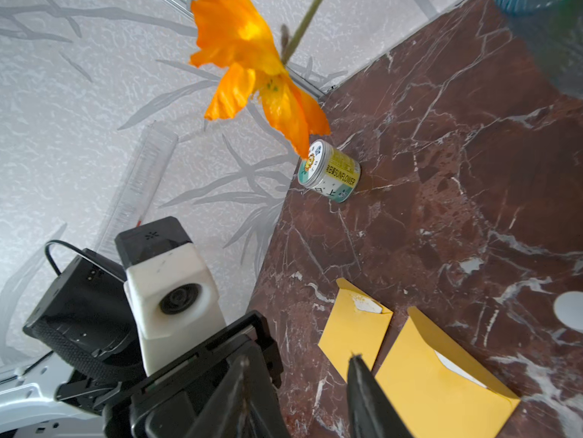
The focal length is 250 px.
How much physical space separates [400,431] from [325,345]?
0.362 meters

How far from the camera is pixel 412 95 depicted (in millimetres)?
411

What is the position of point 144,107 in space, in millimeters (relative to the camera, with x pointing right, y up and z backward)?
(-370, 260, -652)

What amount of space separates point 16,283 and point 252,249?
53.3 centimetres

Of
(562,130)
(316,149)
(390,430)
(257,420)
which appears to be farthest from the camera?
(316,149)

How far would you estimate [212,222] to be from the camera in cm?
72.9

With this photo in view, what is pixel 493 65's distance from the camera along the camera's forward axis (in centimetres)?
30.3

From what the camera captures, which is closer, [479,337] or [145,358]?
[145,358]

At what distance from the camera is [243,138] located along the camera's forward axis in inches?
29.58

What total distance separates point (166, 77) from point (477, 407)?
82.3 cm

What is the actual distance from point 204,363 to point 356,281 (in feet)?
0.913

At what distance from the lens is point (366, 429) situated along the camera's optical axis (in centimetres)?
6.8

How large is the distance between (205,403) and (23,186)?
715mm

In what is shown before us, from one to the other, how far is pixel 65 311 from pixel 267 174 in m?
0.645

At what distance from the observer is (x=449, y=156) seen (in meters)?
0.316

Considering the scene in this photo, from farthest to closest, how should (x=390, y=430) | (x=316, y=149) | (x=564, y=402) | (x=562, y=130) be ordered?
(x=316, y=149)
(x=562, y=130)
(x=564, y=402)
(x=390, y=430)

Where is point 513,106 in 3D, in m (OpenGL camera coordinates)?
(0.236, 0.111, -0.266)

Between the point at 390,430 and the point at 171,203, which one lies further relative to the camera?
the point at 171,203

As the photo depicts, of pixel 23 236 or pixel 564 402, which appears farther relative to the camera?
pixel 23 236

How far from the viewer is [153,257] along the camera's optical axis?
11.7cm

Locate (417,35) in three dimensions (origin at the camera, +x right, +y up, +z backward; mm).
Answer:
(226, 306, -455)

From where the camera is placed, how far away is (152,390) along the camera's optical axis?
0.142m

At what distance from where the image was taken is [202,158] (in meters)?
0.711
